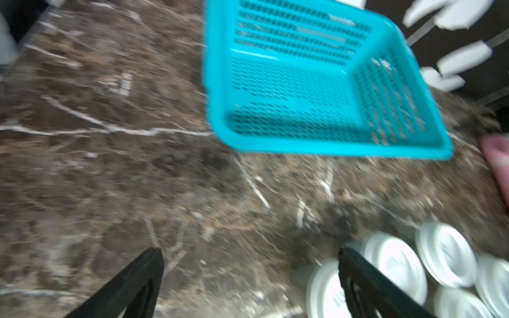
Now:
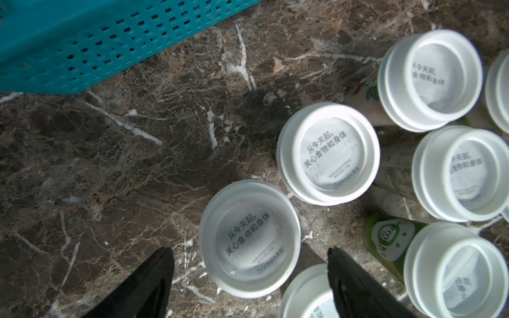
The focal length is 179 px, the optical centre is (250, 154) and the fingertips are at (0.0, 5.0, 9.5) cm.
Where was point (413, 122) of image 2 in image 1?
[439, 275]
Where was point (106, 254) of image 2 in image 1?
[199, 271]
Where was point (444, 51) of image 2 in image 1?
[453, 240]
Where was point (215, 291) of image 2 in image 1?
out of view
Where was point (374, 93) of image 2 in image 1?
[413, 244]
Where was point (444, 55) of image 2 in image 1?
[453, 243]
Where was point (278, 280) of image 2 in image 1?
out of view
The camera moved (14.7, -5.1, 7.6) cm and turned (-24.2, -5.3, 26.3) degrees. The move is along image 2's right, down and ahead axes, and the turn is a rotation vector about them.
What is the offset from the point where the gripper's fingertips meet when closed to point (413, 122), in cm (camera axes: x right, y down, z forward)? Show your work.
Match in image 1: (439, 275)
Lens distortion: small
Corrected for the turn = (439, 275) rotated by (24.2, 5.3, -26.3) degrees = (478, 99)
Shift in x = 478 - 413 = 65 px
Pixels from centre = 478 - 250 = 228 px
Depth = (focal length · move right - pixels from centre · move ahead) / shift = (179 · 14.7 - 228 · 7.6) / 65 = (2631.3 - 1732.8) / 65 = 898.5 / 65 = 13.8 cm
Right of the camera ≈ 12.7 cm
Down from the camera ≈ -2.3 cm
Offset = (right, down, depth) - fingertips = (12.7, -2.3, 13.8) - (0.0, 5.0, 9.5) = (12.7, -7.3, 4.3) cm
Between the fingers? no
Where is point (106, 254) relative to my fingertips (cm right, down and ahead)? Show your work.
Match in image 1: (199, 271)
Lens distortion: small
Corrected for the turn = (199, 271) rotated by (24.2, 5.3, -26.3) degrees = (255, 188)
Shift in x = 255 - 106 = 149 px
Pixels from centre = 255 - 250 = 5 px
Depth = (focal length · move right - pixels from centre · move ahead) / shift = (179 · 14.7 - 5 · 7.6) / 149 = (2631.3 - 38) / 149 = 2593.3 / 149 = 17.4 cm
Right of the camera ≈ -13.9 cm
Down from the camera ≈ 9.1 cm
Offset = (right, down, depth) - fingertips = (-13.9, 9.1, 17.4) - (0.0, 5.0, 9.5) = (-13.9, 4.1, 7.9) cm
Between the fingers? no
